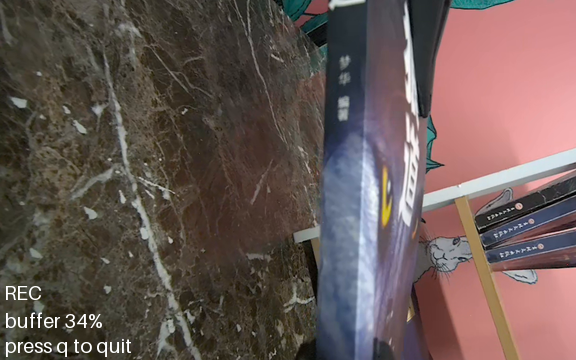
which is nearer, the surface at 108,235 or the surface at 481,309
the surface at 108,235
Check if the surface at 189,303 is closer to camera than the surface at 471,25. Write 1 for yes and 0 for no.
1
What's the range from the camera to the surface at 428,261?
60.7 centimeters
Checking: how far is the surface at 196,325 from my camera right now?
25.6 centimeters
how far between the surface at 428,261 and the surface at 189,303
50.7 centimeters
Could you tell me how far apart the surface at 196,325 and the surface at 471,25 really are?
69.5 centimeters
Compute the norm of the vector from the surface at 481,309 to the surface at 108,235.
61.3 centimeters
